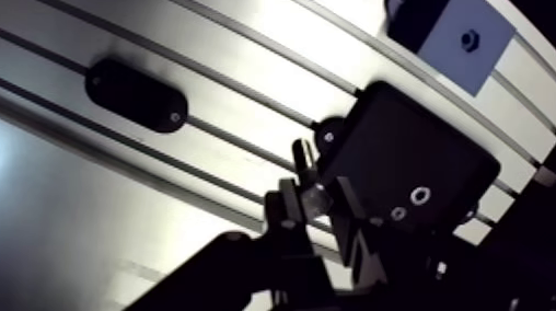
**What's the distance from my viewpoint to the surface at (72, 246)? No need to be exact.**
About 0.44 metres from the camera.

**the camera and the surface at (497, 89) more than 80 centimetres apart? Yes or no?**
No

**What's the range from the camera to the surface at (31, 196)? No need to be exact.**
I'd say 0.40 metres.

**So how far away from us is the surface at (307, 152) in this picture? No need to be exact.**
Roughly 0.20 metres from the viewpoint.

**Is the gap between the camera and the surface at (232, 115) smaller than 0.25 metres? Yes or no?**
No

